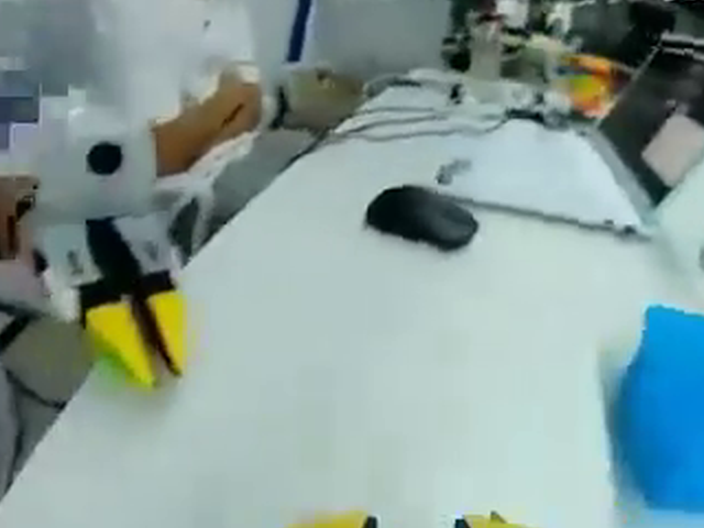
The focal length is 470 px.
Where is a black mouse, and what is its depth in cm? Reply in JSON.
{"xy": [410, 212], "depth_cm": 38.8}
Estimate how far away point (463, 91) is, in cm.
89.9
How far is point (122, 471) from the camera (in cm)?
18.7
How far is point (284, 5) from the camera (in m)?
2.528
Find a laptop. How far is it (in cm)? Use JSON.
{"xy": [606, 174], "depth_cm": 57.4}
